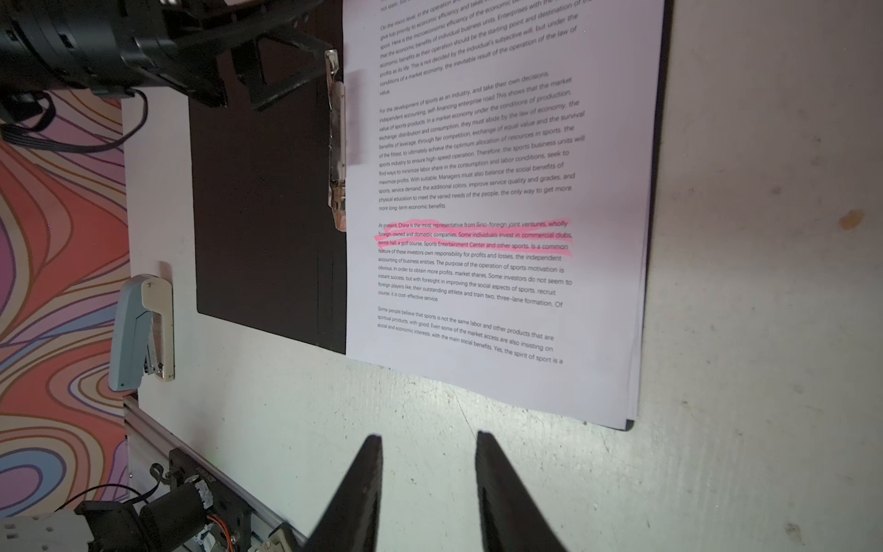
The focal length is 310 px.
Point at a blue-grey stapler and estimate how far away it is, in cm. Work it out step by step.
Location: (142, 343)
Edge pixels: (139, 275), (141, 377)
Span in pixels = √((141 - 139)² + (377 - 275)²) = 102 px
True span ≈ 13.7 cm
Depth = focal length × true span / span in pixels = 310 × 13.7 / 102 = 41.6 cm
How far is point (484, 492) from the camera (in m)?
0.080
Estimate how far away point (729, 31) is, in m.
0.146
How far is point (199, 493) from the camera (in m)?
0.409
